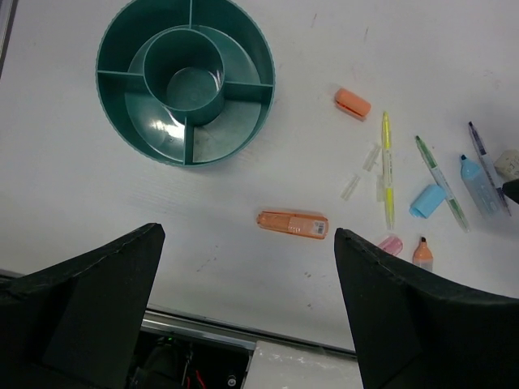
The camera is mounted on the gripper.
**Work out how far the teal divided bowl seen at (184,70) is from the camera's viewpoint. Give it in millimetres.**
329

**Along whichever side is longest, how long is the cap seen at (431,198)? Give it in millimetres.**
47

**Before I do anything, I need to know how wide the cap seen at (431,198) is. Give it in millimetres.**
24

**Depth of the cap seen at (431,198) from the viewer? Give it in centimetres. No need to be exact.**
39

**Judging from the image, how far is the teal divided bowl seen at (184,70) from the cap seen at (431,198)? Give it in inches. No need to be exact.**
13

